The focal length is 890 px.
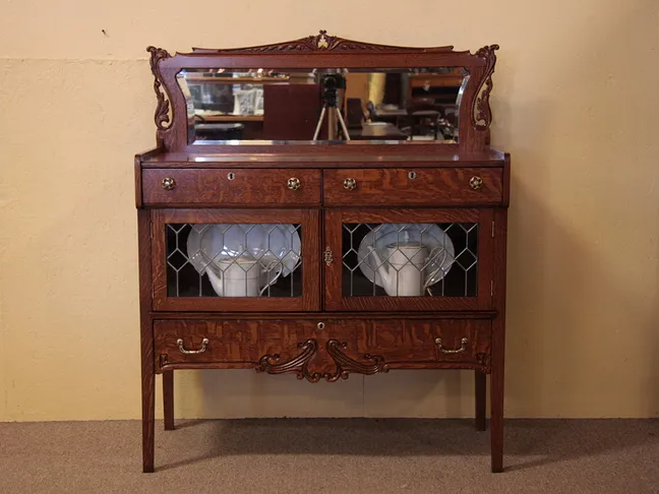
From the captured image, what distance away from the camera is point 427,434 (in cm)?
312

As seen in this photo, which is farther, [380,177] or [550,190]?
[550,190]

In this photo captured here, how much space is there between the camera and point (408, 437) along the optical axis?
3.09 m

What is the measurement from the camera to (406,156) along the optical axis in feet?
9.64

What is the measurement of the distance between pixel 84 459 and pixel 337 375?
0.89 metres

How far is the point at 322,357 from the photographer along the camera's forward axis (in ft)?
8.95

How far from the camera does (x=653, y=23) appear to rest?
3.08 m

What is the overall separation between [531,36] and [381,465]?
5.04ft

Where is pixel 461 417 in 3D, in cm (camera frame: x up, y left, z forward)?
(-62, -48, 327)

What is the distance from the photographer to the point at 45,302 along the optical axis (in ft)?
10.4

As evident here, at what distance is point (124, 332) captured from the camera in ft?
10.6

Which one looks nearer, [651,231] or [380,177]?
[380,177]

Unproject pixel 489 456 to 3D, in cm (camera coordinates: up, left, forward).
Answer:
(-69, -53, 293)

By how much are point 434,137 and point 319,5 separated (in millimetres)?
602

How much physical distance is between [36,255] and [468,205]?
1.55 meters

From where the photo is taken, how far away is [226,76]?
298 centimetres

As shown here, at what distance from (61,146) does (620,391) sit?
2.19m

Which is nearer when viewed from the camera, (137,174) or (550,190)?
(137,174)

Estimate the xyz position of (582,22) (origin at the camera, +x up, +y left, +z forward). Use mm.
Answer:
(773, -871, 3083)

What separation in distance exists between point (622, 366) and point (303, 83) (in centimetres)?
154

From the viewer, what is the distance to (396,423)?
322 centimetres
